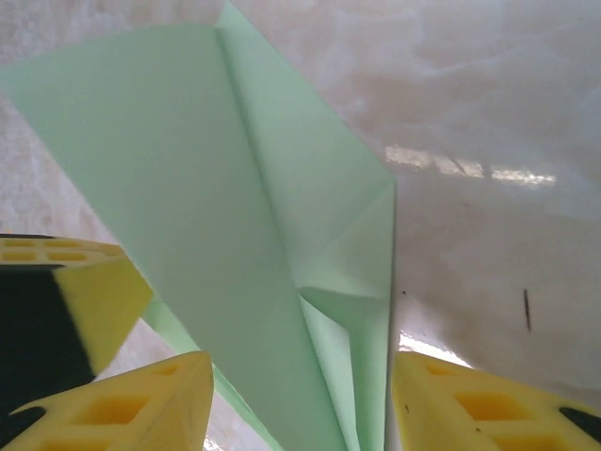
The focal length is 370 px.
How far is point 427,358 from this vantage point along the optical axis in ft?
0.275

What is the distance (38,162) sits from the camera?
293 millimetres

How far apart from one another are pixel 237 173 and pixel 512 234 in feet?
0.295

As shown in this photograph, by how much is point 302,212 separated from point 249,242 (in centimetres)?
2.2

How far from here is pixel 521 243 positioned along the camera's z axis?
88 mm

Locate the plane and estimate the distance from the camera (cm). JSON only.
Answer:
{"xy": [216, 188], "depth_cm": 12.9}

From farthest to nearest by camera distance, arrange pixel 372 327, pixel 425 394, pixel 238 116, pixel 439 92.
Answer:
pixel 238 116
pixel 372 327
pixel 439 92
pixel 425 394

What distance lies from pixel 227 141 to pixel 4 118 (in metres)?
0.325

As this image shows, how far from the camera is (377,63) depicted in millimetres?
105

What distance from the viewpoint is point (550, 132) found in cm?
8.2

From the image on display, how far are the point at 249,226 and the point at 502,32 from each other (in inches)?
3.64

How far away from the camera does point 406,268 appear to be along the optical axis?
0.107 metres

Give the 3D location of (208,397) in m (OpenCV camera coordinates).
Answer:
(-0.023, 0.041, 0.089)

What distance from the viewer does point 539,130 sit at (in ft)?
0.272

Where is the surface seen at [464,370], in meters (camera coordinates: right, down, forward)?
(0.034, 0.030, 0.077)

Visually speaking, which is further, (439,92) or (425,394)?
(439,92)

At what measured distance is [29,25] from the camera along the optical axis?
0.878ft

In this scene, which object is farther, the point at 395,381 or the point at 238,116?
the point at 238,116
